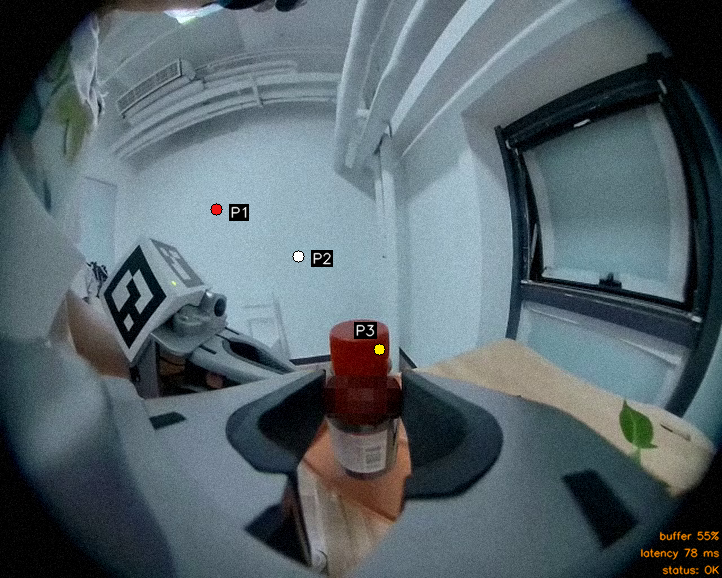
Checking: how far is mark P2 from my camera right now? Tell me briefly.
155.4 cm.
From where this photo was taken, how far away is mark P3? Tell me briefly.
Estimated at 8.0 cm.
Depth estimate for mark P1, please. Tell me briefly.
Estimated at 130.7 cm.
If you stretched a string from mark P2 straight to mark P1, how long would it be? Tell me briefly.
Roughly 101.5 cm.
